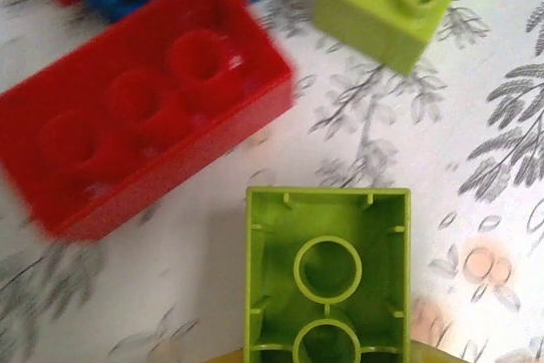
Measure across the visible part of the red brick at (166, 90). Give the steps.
Physical span ≈ 6.1 cm
Endpoints: (18, 187), (263, 28)
Span in pixels = √((263 − 18)² + (187 − 28)²) = 292 px
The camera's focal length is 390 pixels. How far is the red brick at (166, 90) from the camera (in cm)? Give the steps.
Depth = focal length × physical span ÷ span in pixels = 390 × 6.1 ÷ 292 = 8.1 cm
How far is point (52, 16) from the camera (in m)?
0.108
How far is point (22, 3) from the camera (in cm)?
10.7
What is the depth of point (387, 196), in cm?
8.0
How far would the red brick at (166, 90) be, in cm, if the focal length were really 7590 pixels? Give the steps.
Depth = focal length × physical span ÷ span in pixels = 7590 × 6.1 ÷ 292 = 158.6 cm
